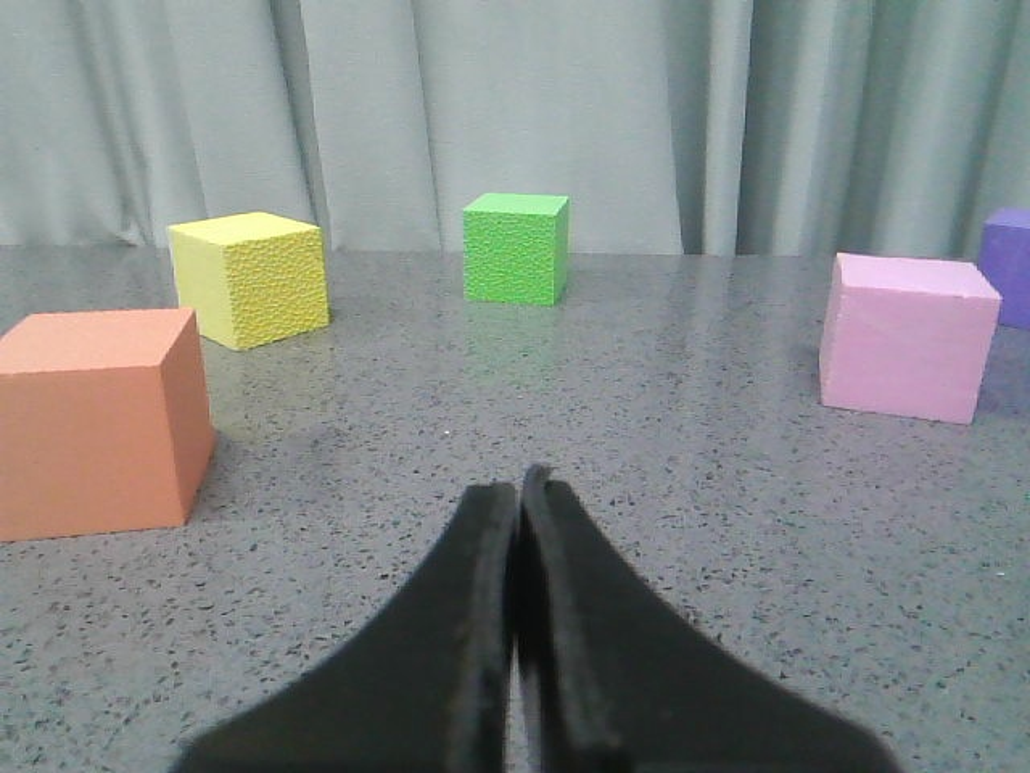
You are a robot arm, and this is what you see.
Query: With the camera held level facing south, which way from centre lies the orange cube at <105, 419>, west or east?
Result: east
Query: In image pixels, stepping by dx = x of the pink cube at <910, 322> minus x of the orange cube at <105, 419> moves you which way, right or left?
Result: right
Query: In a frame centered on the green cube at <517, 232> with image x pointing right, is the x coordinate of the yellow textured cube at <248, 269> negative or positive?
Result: negative
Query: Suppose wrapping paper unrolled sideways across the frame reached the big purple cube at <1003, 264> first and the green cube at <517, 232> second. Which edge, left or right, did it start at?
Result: right
